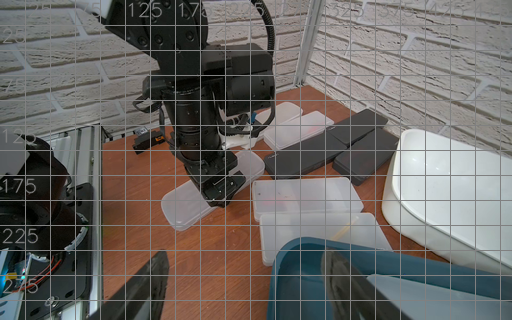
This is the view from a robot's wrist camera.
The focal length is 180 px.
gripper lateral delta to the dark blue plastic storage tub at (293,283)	6 cm right.
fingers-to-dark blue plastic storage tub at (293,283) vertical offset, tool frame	17 cm down.
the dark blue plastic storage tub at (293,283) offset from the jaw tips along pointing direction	9 cm.
